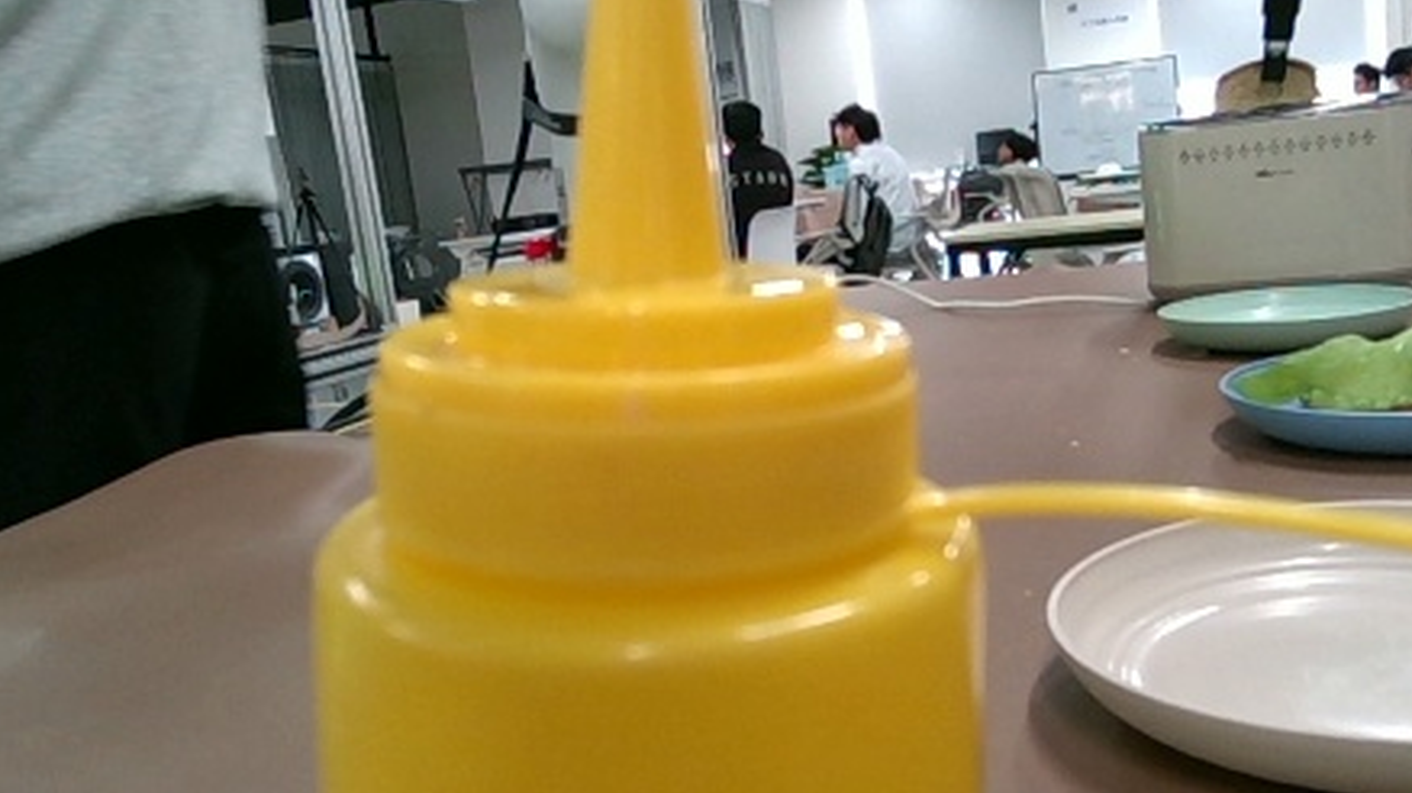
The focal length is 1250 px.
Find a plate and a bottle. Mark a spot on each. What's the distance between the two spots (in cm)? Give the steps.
Plate: at (1378, 672), depth ≈ 37.3 cm
Bottle: at (646, 655), depth ≈ 7.8 cm
Gap in the image plane ≈ 19.5 cm
Depth gap = 37.3 - 7.8 = 29.5 cm
Distance = sqrt(gap in the image plane^2 + depth gap^2) = sqrt(19.5^2 + 29.5^2) = 35.4 cm
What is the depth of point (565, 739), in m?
0.08
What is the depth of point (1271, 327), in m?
0.91
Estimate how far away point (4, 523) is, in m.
0.93
